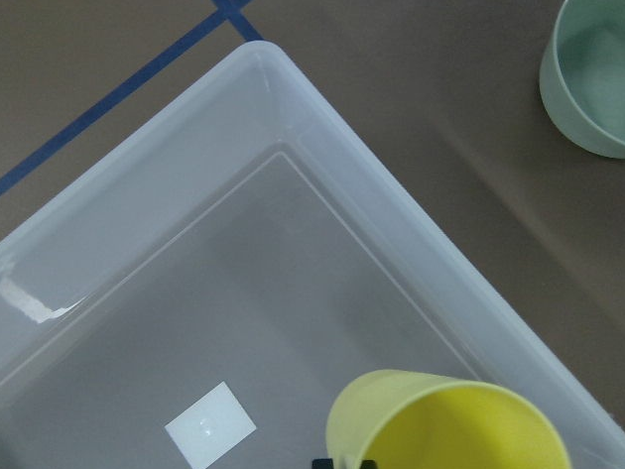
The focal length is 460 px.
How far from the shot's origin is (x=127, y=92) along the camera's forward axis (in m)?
0.308

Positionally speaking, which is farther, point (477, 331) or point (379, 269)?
point (379, 269)

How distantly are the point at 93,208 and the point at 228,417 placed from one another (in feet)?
0.477

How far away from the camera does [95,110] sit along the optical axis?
12.10 inches

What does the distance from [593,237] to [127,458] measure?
314 mm

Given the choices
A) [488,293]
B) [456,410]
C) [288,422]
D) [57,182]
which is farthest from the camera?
[57,182]

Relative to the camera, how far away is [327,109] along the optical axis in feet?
0.672

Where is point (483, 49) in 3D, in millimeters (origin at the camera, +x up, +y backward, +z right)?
(122, -304, 113)

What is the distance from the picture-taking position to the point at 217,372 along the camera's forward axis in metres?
0.280

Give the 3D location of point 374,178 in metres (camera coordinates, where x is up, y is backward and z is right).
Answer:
(0.026, -0.214, 0.029)

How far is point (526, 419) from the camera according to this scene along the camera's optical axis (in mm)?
185

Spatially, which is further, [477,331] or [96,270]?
[96,270]

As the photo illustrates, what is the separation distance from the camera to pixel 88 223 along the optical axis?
0.229m

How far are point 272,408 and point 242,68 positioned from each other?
192mm

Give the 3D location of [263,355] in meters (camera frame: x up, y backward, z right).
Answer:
(-0.074, -0.281, -0.030)

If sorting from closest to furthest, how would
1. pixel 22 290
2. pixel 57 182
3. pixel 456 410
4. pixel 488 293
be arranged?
pixel 488 293, pixel 456 410, pixel 22 290, pixel 57 182

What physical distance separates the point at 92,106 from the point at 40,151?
4.5cm

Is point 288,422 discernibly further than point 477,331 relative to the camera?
Yes

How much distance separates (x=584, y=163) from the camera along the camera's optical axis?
0.292m

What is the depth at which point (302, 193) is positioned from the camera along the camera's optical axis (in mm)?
295

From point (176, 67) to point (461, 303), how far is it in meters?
0.235

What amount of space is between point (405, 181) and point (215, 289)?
0.450ft

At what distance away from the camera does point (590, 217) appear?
0.287 m
